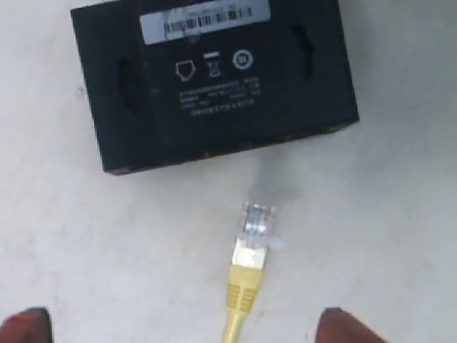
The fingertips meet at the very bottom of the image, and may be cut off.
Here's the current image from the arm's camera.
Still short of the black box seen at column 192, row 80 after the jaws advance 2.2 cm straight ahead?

Yes.

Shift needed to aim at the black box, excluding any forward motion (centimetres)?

Right by 0.2 cm / up by 5.8 cm.

